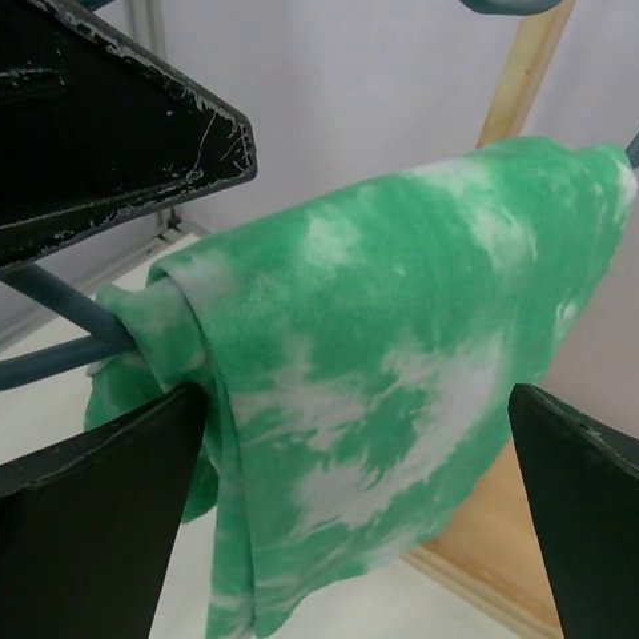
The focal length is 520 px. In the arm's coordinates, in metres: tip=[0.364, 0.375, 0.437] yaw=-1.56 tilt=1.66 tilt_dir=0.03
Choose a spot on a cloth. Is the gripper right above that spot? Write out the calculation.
Cloth: at (357, 329)
Going straight down, the gripper lands at: (346, 421)
Error right in the image ≈ -0.002 m
Error up in the image ≈ 0.011 m
Image right, in the arm's axes = (cos(yaw), sin(yaw)) = (cos(-1.56), sin(-1.56)) = (0.011, -1.000)
Image up, in the arm's axes = (-sin(yaw), cos(yaw)) = (1.000, 0.011)
Move = error right * image right + error up * image up = -0.002 * (0.011, -1.000) + 0.011 * (1.000, 0.011) = (0.011, 0.002) m
Goal = tip + move = (0.364, 0.375) + (0.011, 0.002) = (0.375, 0.377) m
Length of the move = sqrt(0.011^2 + 0.002^2) = 0.011 m
Lined up (within 0.02 m)? 0.011 < 0.02, so yes
